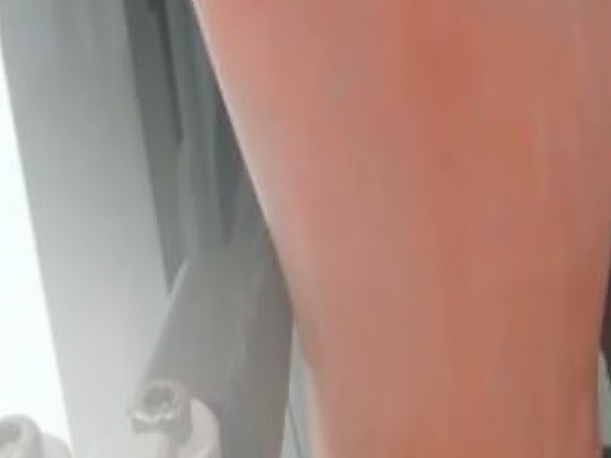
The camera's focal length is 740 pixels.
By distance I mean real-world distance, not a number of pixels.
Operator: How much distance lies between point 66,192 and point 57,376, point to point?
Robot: As the crow flies, point 66,192 to point 57,376 is 14.6 cm.
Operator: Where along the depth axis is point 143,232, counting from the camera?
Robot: The scene depth at point 143,232 is 93.5 cm.
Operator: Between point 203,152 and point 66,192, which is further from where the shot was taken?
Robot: Comparing point 203,152 and point 66,192, the more distant object is point 66,192.
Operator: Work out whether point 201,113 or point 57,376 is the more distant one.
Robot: Of point 201,113 and point 57,376, the more remote from the camera is point 57,376.
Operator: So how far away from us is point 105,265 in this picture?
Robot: Point 105,265 is at a depth of 86.8 cm.
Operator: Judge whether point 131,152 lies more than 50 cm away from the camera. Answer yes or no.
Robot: Yes
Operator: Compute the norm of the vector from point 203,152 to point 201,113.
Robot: The distance of point 203,152 from point 201,113 is about 2.7 cm.
